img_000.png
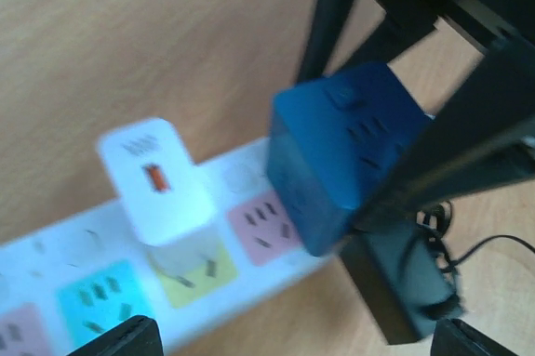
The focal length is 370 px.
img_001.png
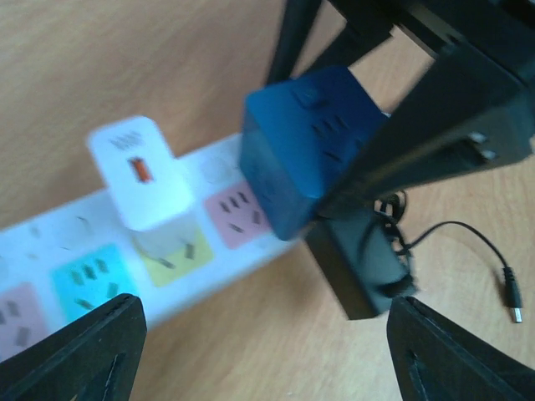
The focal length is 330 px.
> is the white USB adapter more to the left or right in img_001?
left
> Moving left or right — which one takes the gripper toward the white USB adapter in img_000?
left
